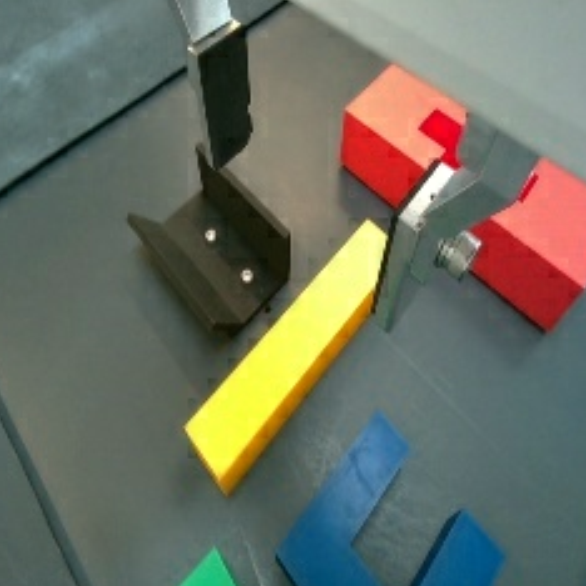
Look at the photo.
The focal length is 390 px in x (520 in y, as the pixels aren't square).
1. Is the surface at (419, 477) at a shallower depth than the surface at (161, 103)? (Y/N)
Y
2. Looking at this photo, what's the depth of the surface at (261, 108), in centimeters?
46.3 cm
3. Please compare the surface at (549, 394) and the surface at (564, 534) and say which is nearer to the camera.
the surface at (564, 534)
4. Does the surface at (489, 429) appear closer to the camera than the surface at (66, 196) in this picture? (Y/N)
Y
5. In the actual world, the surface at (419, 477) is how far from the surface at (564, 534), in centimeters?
9.9 cm
